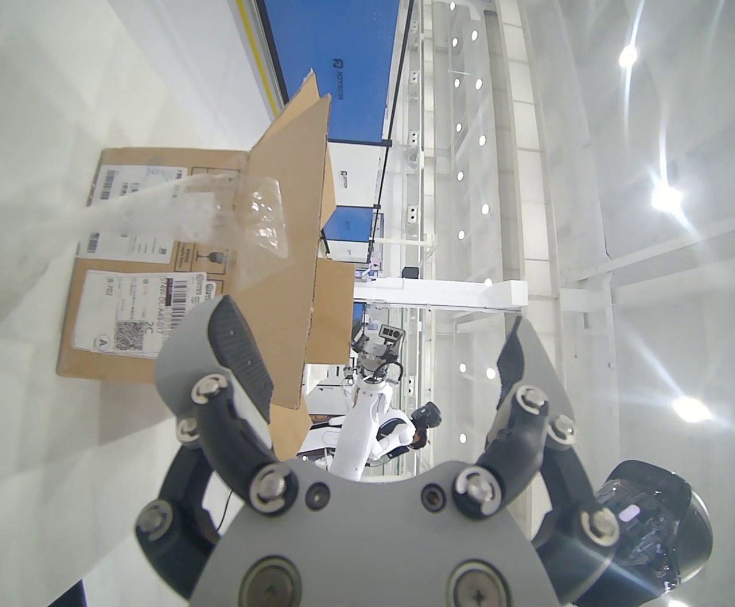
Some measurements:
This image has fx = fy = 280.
I'd like the distance from the camera to the labelled box wall at column 144, row 271. [m] around 0.248 m
The point at column 215, row 175 — depth? [m] around 0.268 m
Which is nearer to the camera, would you say: the point at column 208, row 205 or the point at column 264, row 61? the point at column 208, row 205
Along the viewing direction, how far away is the point at column 630, row 543? [m] around 0.362 m
Camera distance of the point at column 218, row 43? [m] around 1.483 m
Looking at this photo, what's the depth of the point at column 140, row 304? [m] around 0.243 m
Camera distance of the point at column 378, row 189? [m] around 3.809 m
The labelled box wall at column 144, row 271 to the point at column 208, row 205, how far? [m] around 0.086 m
